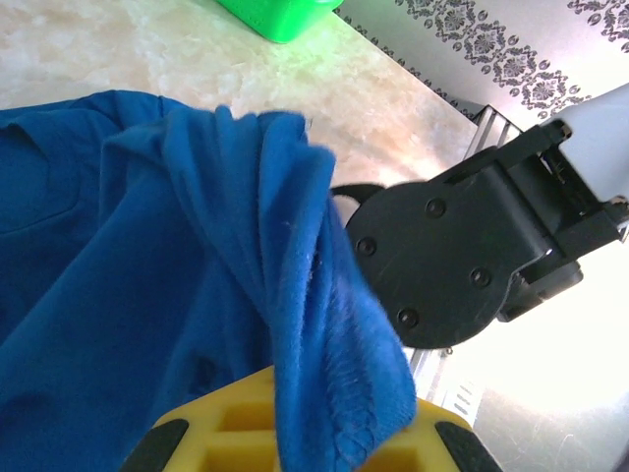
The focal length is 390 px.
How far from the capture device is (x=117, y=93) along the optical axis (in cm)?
37.2

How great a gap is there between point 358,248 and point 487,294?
45 mm

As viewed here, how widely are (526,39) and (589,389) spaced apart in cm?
49.0

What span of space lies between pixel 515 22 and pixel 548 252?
581mm

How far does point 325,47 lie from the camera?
565 mm

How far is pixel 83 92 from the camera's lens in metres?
0.391

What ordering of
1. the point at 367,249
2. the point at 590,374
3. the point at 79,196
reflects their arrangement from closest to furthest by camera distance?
the point at 367,249 < the point at 79,196 < the point at 590,374

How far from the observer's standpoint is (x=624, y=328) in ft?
1.782

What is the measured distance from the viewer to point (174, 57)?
0.454 metres

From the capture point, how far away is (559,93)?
59.2 cm

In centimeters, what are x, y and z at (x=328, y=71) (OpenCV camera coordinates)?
(2.9, -23.7, 54.4)

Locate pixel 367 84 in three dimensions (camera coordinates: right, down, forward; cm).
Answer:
(8.6, -22.7, 56.4)

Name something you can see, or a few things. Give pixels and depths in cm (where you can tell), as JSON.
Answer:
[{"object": "basket", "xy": [280, 15], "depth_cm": 47.3}, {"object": "t-shirt", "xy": [147, 256]}]

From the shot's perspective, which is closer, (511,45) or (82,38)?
(82,38)

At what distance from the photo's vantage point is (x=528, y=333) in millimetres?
473

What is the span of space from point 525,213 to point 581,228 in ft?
0.059

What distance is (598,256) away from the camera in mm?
593

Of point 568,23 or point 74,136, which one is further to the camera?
point 568,23
